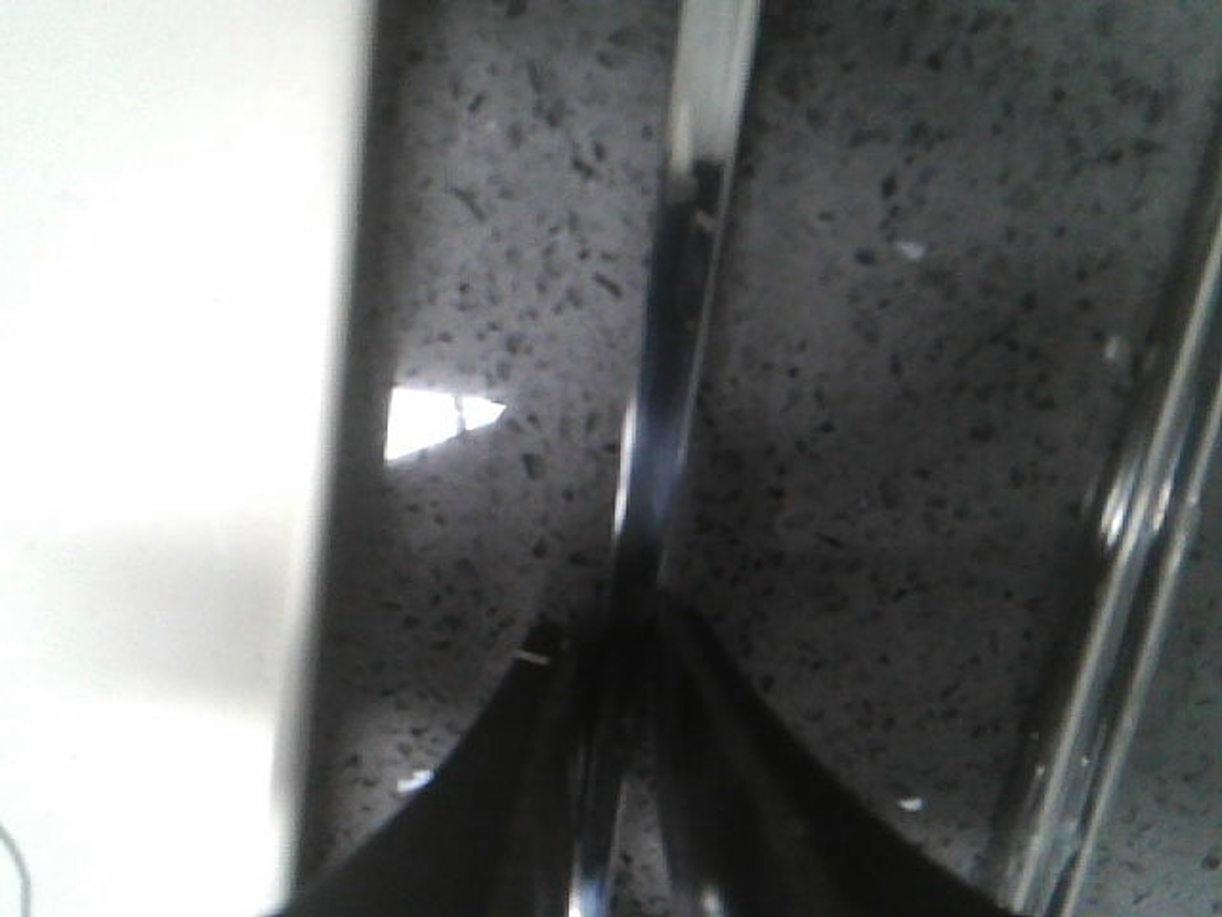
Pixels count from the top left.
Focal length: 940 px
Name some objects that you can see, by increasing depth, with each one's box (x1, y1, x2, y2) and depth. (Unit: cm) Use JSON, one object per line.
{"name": "shiny metal rod", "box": [569, 0, 760, 917], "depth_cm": 10.7}
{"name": "white plate", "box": [0, 0, 369, 917], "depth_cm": 11.2}
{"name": "shiny metal rod", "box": [989, 145, 1222, 917], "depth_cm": 12.0}

